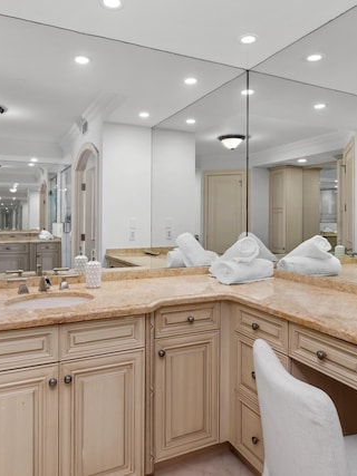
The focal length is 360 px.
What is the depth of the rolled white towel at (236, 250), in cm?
240.0
